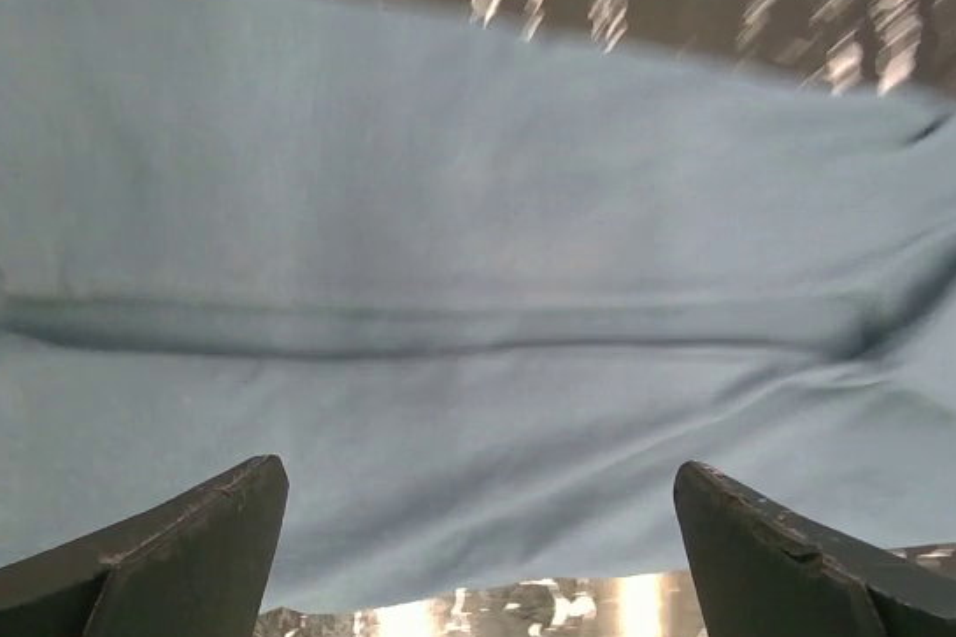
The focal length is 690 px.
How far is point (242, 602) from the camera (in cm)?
12.5
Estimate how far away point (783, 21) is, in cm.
33.4
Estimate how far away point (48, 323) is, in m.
0.250
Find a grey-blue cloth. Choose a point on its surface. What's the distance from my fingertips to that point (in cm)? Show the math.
Where the fingertips would meet: at (479, 476), depth ≈ 14.9 cm
Grey-blue cloth: at (434, 258), depth ≈ 28.8 cm
Forward = object depth − fingertip depth = 28.8 − 14.9 = 13.9 cm
Right of the fingertips ≈ -2.1 cm
Down from the fingertips ≈ -7.3 cm
Straight-line distance = √(forward² + right² + down²) = √(13.9² + (-2.1)² + (-7.3)²) = 15.8 cm
